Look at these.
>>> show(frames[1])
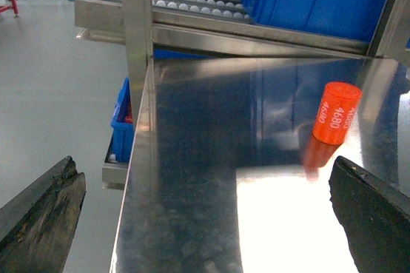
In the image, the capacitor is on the right.
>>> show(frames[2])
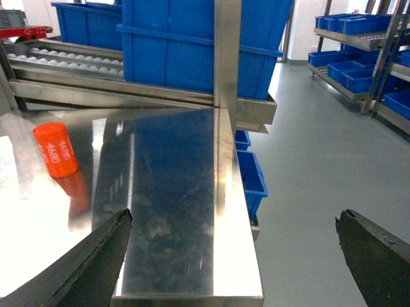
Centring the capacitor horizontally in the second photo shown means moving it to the right.
